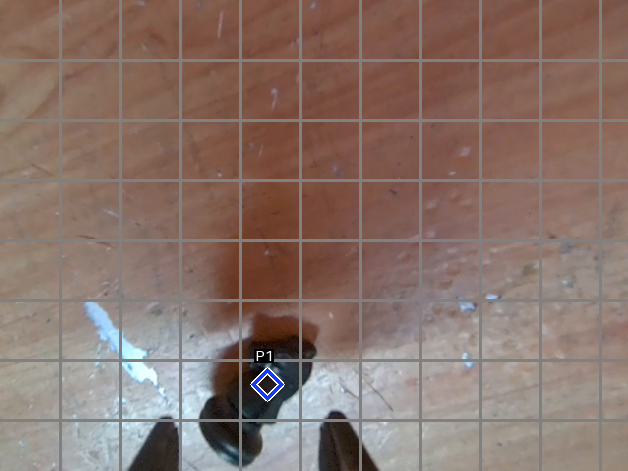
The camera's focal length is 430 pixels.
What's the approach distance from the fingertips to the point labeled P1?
0.015 meters.

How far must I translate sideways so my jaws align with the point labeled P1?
Right by 0.003 meters.

